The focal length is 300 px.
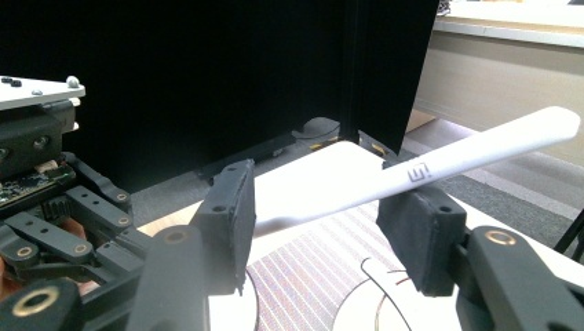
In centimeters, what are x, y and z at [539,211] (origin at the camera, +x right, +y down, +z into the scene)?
(110.6, 21.1, 132.3)

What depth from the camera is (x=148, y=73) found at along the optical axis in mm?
1138

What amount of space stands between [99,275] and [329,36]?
1.565 m

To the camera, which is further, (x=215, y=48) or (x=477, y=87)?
(x=477, y=87)

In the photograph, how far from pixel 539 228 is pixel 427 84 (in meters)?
0.843

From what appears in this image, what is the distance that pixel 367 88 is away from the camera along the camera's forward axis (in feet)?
4.953

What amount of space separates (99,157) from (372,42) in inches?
50.19

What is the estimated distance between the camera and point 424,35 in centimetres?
115.5

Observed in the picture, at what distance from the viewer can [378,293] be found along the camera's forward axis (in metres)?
0.326

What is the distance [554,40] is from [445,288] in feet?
4.768

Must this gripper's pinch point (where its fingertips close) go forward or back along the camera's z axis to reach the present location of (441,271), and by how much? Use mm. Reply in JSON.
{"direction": "back", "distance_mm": 37}

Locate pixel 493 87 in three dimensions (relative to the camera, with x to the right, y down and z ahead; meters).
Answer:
(0.913, -0.346, 1.339)

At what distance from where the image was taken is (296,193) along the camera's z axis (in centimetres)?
51.0

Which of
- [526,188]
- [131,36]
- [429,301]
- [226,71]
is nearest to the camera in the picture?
[429,301]

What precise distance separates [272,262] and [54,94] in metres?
0.308

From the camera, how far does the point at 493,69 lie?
4.297 ft

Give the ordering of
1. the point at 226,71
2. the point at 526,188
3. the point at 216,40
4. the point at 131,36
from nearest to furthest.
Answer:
1. the point at 131,36
2. the point at 216,40
3. the point at 226,71
4. the point at 526,188

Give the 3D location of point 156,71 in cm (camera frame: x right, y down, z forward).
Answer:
(-52.1, -36.0, 114.9)

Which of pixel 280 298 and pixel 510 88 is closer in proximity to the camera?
pixel 280 298

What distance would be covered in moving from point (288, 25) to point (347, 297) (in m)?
1.309

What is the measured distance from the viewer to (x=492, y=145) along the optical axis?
8.9 centimetres

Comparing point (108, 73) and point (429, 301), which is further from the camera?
point (108, 73)

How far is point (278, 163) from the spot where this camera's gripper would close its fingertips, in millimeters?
1621

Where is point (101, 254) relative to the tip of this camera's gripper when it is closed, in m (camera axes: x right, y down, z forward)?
(-0.100, 0.037, 0.031)

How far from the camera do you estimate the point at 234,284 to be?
7.9cm

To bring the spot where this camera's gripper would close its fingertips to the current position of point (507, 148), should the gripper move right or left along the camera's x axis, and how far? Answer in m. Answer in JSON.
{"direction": "right", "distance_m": 0.055}

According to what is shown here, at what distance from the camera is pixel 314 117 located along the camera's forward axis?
69.01 inches
